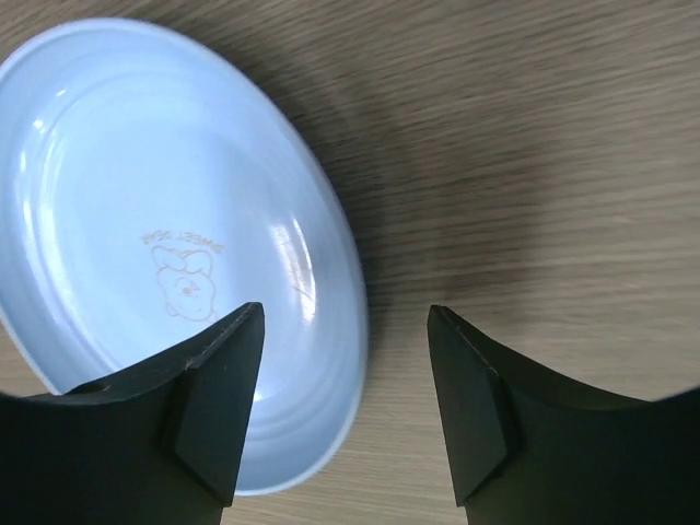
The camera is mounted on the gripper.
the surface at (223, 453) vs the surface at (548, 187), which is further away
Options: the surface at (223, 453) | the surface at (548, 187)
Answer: the surface at (548, 187)
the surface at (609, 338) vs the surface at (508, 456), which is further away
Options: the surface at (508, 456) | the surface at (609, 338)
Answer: the surface at (609, 338)
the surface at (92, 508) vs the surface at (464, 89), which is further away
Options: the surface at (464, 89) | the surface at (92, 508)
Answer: the surface at (464, 89)
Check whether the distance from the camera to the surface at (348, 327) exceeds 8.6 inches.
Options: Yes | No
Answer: No
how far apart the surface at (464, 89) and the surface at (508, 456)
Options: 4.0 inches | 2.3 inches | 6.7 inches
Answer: 4.0 inches
